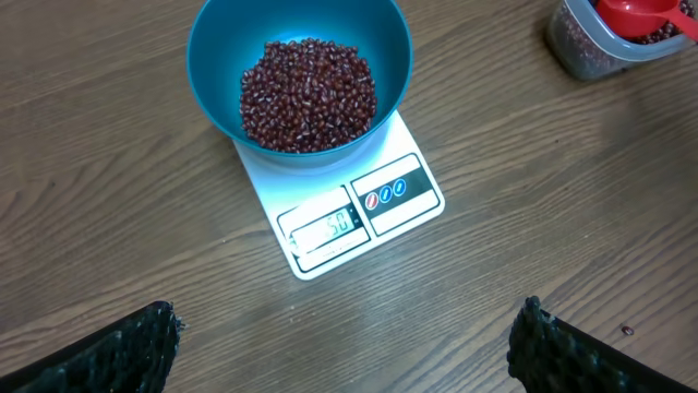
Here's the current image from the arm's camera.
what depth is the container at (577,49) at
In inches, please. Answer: Roughly 13.5 inches.
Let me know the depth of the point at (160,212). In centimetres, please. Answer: Roughly 33.1 centimetres.
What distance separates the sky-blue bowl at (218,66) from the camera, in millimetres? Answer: Roughly 292 millimetres.
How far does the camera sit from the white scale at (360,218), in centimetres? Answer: Roughly 31.8 centimetres.
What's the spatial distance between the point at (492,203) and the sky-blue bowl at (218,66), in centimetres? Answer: Roughly 27.7 centimetres.
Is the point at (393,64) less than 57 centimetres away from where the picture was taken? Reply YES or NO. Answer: YES.
